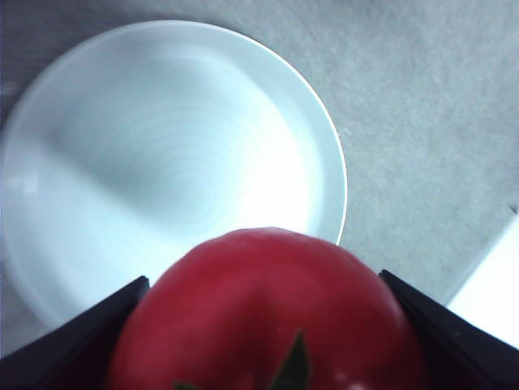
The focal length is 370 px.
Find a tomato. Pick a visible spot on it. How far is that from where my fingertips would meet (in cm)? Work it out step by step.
Where the fingertips would meet: pixel (268, 284), depth ~ 12.3 cm
Tomato: pixel (215, 327), depth ~ 7.5 cm
Ahead = object depth - fingertip depth = 7.5 - 12.3 = -4.8 cm
Right of the fingertips ~ -1.1 cm
Down from the fingertips ~ -0.3 cm
Total distance = sqrt(ahead**2 + right**2 + down**2) = sqrt((-4.8)**2 + (-1.1)**2 + (-0.3)**2) = 4.9 cm
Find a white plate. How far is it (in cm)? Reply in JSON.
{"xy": [170, 134], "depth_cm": 21.2}
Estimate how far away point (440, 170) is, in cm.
25.7
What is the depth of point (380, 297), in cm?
8.7
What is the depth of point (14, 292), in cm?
20.8
